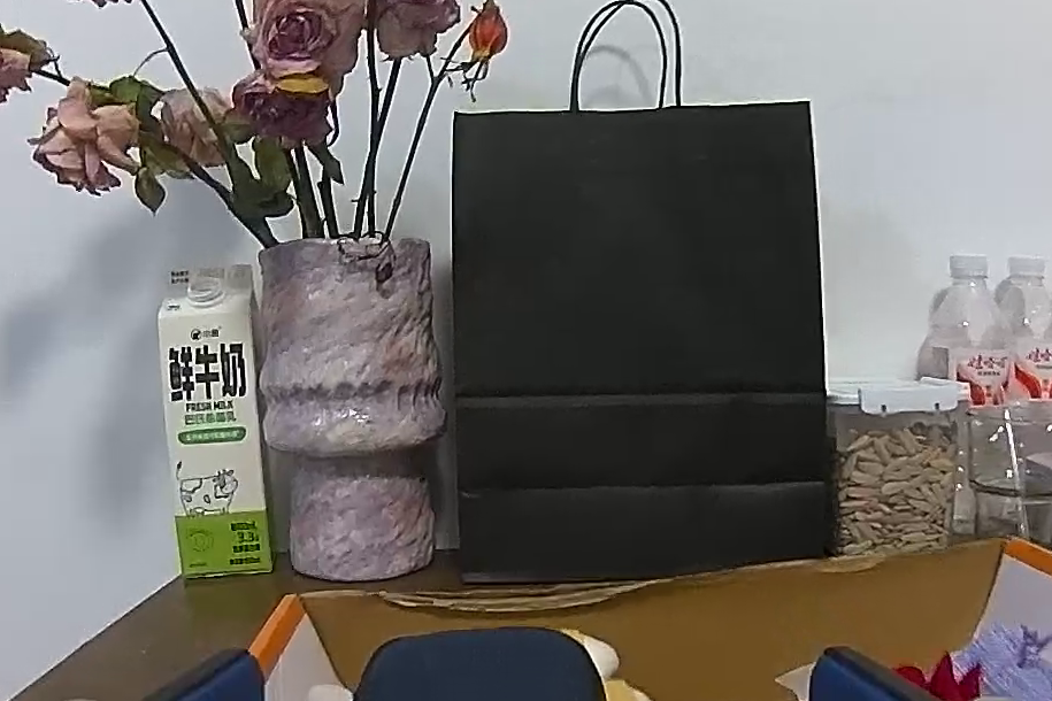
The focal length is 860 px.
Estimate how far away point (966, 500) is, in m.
0.581
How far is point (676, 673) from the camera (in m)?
0.359
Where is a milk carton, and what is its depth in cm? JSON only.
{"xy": [209, 355], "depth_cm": 59.9}
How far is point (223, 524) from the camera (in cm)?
61.4
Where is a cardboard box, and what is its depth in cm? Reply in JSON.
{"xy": [707, 646], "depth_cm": 35.8}
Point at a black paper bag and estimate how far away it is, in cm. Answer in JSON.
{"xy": [637, 256], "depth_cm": 56.8}
